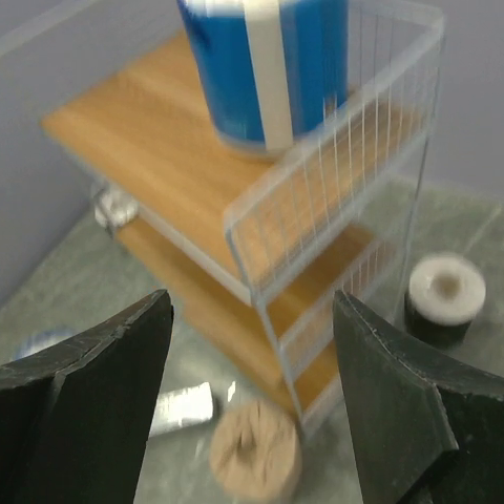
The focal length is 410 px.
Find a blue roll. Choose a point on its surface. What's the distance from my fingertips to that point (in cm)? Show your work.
Where the fingertips would meet: pixel (250, 300), depth ≈ 14.9 cm
Blue roll: pixel (272, 58), depth ≈ 24.5 cm
Forward = object depth − fingertip depth = 24.5 − 14.9 = 9.6 cm
Right of the fingertips ≈ 0.9 cm
Down from the fingertips ≈ -13.2 cm
Total distance = √(forward² + right² + down²) = √(9.6² + 0.9² + (-13.2)²) = 16.3 cm
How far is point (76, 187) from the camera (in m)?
0.91
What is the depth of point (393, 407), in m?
0.08
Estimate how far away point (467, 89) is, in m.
0.62
